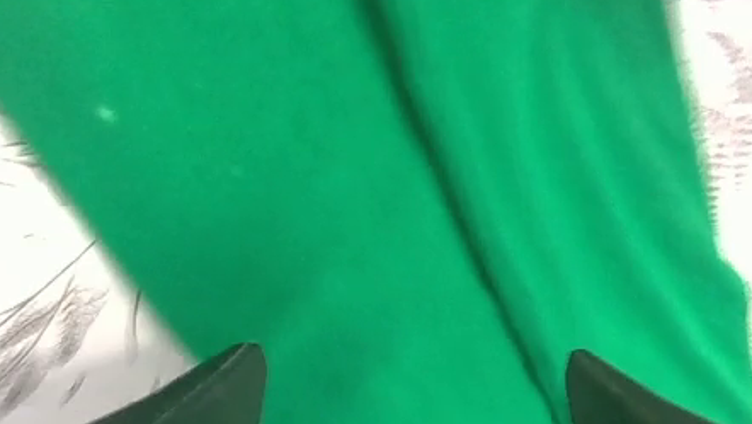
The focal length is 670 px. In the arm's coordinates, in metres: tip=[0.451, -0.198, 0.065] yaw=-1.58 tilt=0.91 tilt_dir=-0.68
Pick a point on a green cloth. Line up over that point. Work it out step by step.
Green cloth: pixel (366, 116)
Spot straight below the gripper: (311, 320)
Error right in the picture ≈ 0.017 m
Error up in the picture ≈ 0.054 m
Picture right, in the arm's axes = (cos(yaw), sin(yaw)) = (cos(-1.58), sin(-1.58)) = (-0.009, -1.000)
Picture up, in the arm's axes = (-sin(yaw), cos(yaw)) = (1.000, -0.009)
Move = error right × picture right + error up × picture up = 0.017 × (-0.009, -1.000) + 0.054 × (1.000, -0.009) = (0.054, -0.017) m
Goal = tip + move = (0.451, -0.198) + (0.054, -0.017) = (0.505, -0.215) m
Length of the move = √(0.054² + (-0.017)²) = 0.057 m
Lined up already (within 0.02 m)? 0.057 ≥ 0.02, so no
